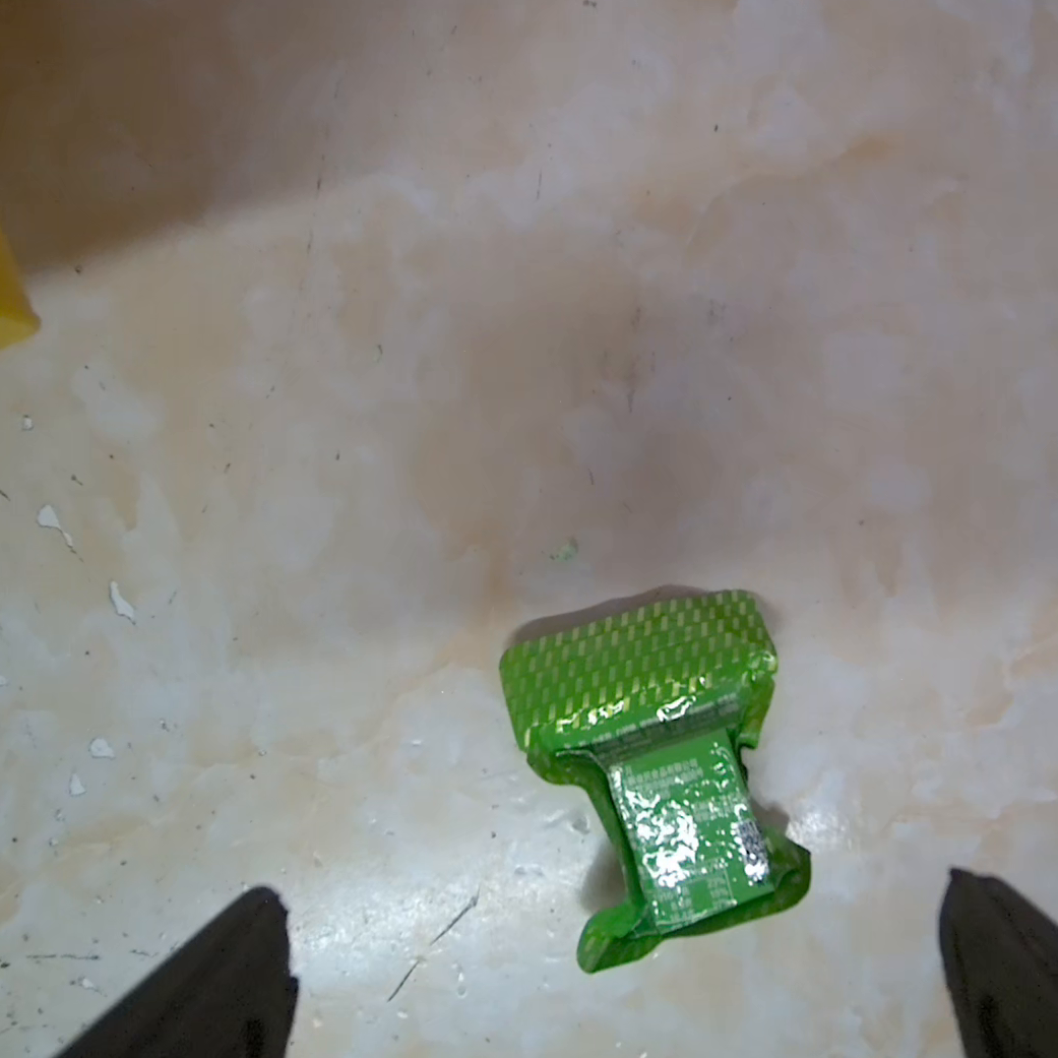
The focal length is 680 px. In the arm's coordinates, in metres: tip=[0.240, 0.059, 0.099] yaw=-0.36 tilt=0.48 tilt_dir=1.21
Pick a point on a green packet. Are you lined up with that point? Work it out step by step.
Green packet: pixel (640, 695)
Spot straight below the gripper: (624, 753)
Error right in the picture ≈ 0.005 m
Error up in the picture ≈ 0.013 m
Picture right, in the arm's axes = (cos(yaw), sin(yaw)) = (cos(-0.36), sin(-0.36)) = (0.936, -0.352)
Picture up, in the arm's axes = (-sin(yaw), cos(yaw)) = (0.352, 0.936)
Move = error right · picture right + error up · picture up = 0.005 · (0.936, -0.352) + 0.013 · (0.352, 0.936) = (0.009, 0.010) m
New position = tip + move = (0.240, 0.059) + (0.009, 0.010) = (0.249, 0.069) m
Distance to move = √(0.009² + 0.010²) = 0.013 m
Lined up (within 0.02 m)? 0.013 < 0.02, so yes
